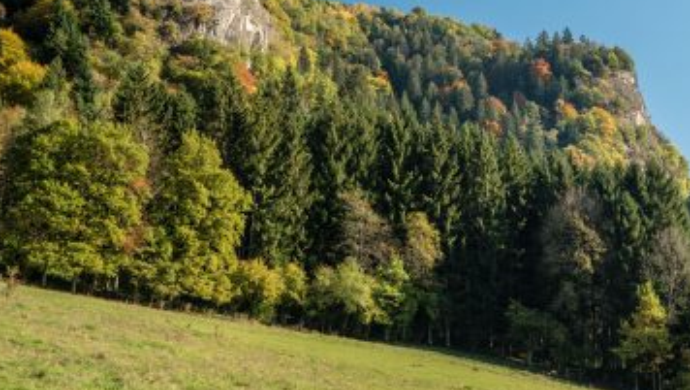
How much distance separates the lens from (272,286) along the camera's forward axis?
72831mm

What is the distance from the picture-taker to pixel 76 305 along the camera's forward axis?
52.8 m

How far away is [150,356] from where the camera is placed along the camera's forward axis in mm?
34925

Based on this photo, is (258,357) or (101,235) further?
(101,235)

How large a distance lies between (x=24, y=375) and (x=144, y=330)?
61.2 feet

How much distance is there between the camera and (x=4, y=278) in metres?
63.1

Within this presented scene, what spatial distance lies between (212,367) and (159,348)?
4.20 meters

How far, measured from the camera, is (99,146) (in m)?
70.2

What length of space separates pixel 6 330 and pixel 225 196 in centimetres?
4002

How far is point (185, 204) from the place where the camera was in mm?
71753

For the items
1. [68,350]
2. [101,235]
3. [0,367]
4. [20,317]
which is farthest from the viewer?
[101,235]

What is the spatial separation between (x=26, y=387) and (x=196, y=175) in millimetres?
49321

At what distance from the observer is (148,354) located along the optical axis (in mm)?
35439

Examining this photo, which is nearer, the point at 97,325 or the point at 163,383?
the point at 163,383

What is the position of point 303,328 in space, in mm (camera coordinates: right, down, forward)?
(-4117, 13405, 75891)

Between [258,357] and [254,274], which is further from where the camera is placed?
[254,274]

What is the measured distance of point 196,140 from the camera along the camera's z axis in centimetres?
7602

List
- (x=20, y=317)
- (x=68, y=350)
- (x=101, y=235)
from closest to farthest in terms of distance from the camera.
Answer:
(x=68, y=350) → (x=20, y=317) → (x=101, y=235)

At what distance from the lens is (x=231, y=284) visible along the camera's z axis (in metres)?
71.5

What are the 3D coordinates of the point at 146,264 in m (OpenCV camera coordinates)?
(-17.79, 6.20, 68.18)

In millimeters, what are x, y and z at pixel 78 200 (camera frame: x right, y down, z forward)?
(-23775, 450, 67861)

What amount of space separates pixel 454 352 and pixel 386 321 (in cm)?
791

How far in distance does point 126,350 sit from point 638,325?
57145 mm
